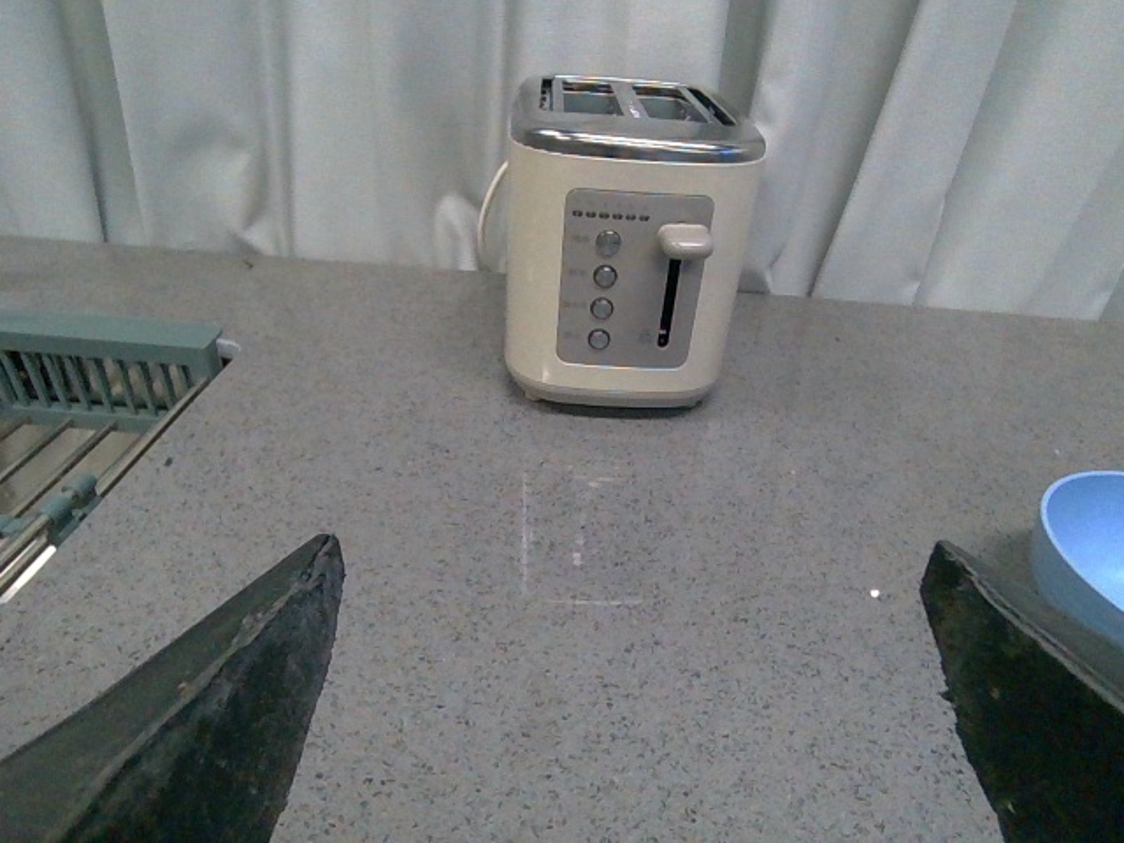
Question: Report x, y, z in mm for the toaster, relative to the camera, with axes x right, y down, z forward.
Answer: (41, -144, 391)

